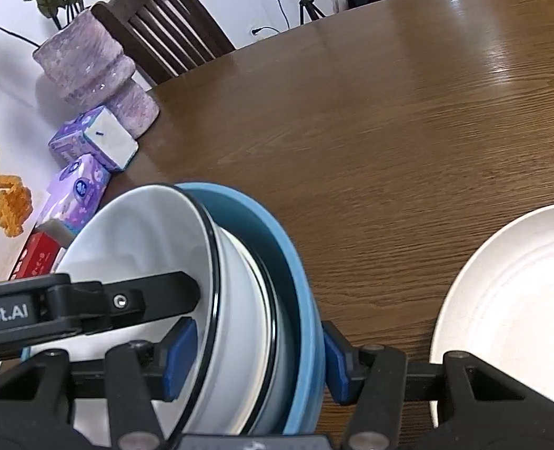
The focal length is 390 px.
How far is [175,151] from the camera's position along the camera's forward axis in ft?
1.828

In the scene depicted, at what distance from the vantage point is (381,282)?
28.3 centimetres

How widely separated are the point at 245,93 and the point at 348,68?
0.543 feet

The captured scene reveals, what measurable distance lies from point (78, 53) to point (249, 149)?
33.5 centimetres

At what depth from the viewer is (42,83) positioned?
23.77 inches

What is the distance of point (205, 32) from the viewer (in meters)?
1.094

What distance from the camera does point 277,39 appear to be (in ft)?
2.182

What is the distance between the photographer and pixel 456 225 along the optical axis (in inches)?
11.05

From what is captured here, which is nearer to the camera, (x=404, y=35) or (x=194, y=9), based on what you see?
(x=404, y=35)

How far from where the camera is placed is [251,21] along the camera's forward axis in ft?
5.160

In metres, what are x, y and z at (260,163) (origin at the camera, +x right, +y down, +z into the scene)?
(-0.019, -0.069, 0.440)

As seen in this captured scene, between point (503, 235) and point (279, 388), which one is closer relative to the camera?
point (279, 388)

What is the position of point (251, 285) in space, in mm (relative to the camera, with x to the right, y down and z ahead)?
(-8, 19, 121)

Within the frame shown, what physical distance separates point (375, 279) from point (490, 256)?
9.5 centimetres

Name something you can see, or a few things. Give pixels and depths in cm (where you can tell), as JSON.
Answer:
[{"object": "blue plate", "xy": [286, 277]}, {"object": "white bowl", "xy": [144, 235], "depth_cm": 15.7}]

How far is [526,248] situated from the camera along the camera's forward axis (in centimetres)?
21.1

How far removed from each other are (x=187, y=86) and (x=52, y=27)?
321 millimetres

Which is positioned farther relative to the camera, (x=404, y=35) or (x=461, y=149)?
(x=404, y=35)
